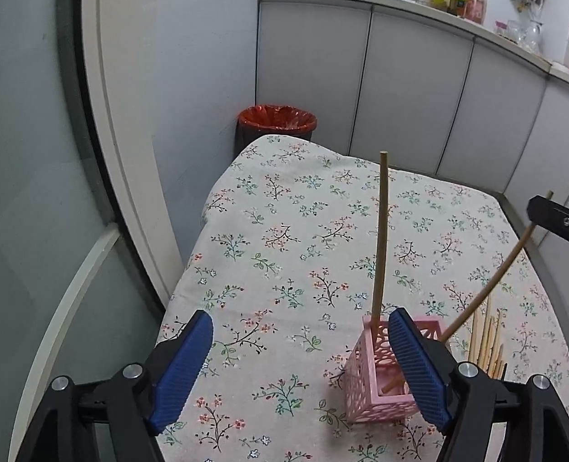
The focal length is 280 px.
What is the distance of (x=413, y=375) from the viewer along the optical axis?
0.078m

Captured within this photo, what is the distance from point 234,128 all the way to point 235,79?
0.555 feet

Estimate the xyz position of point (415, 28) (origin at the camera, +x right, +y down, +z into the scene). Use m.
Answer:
(0.450, -0.733, 0.724)

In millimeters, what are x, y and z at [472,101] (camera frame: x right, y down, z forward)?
(737, -527, 840)

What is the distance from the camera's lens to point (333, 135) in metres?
1.083

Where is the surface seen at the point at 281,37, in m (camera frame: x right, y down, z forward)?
(-0.021, -0.712, 0.851)

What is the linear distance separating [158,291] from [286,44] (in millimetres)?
951

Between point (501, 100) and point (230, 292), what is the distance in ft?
3.979

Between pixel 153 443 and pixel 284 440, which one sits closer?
pixel 153 443

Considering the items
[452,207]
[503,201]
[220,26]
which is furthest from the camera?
[503,201]

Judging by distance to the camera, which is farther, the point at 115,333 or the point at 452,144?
the point at 452,144

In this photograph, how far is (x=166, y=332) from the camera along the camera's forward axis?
0.289 m

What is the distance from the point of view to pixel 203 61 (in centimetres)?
56.4

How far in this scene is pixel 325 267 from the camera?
0.385 metres

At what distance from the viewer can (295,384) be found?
26.3cm

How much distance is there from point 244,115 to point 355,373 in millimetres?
874

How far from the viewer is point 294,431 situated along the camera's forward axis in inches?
8.77

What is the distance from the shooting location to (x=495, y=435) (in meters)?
0.188

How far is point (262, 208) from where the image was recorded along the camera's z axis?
0.463 m

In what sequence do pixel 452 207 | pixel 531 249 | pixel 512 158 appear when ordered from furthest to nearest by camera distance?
1. pixel 512 158
2. pixel 531 249
3. pixel 452 207

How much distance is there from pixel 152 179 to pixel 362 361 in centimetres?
27.6

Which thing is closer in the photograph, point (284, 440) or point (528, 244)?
point (284, 440)

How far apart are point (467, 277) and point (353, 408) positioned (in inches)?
11.67
